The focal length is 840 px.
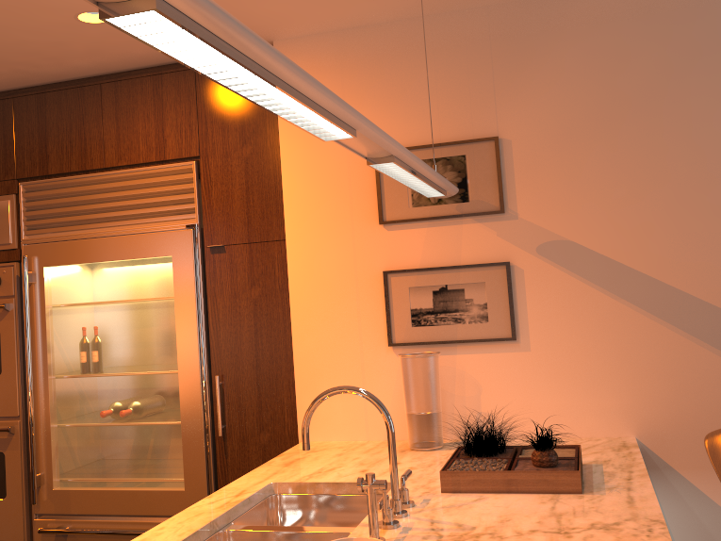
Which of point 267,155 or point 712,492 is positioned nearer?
point 712,492

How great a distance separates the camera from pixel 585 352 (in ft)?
10.4

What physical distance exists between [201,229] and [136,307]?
0.46m

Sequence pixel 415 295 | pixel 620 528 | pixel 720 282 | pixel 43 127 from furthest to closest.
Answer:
pixel 43 127
pixel 415 295
pixel 720 282
pixel 620 528

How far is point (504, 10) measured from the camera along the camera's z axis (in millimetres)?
3255

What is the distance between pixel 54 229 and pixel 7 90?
742mm

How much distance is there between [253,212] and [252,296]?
358 millimetres

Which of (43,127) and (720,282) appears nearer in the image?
(720,282)

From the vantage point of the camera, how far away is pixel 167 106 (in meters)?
3.66

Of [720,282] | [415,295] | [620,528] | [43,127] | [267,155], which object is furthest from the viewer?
[43,127]

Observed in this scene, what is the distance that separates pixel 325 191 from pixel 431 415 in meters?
1.00

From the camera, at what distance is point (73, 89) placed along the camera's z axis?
3777 mm

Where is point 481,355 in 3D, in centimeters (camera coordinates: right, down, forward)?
(46, 33, 326)

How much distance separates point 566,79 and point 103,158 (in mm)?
2038

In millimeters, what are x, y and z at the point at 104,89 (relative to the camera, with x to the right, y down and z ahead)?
(-1172, -829, 3738)

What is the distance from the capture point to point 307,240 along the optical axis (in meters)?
3.44

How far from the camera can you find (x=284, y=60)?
4.15 feet

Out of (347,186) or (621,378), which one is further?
(347,186)

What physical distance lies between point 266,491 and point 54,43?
197 centimetres

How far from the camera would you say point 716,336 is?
10.0 ft

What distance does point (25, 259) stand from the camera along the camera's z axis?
3.75 metres

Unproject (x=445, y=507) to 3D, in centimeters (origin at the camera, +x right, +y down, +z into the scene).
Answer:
(22, 63, 227)

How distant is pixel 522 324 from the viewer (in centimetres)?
323
